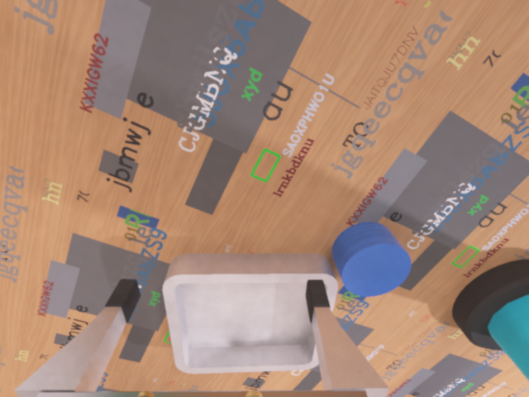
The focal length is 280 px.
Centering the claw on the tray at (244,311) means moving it 0.6 centimeters right and 8.1 centimeters down.
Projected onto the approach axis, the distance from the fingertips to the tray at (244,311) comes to 5.2 centimeters.
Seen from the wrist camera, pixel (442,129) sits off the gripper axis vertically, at 6.6 centimeters up.
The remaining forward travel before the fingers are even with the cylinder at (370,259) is 3.3 centimeters.
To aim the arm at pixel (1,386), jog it 22.5 centimeters left and 17.1 centimeters down.
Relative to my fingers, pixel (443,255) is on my right.
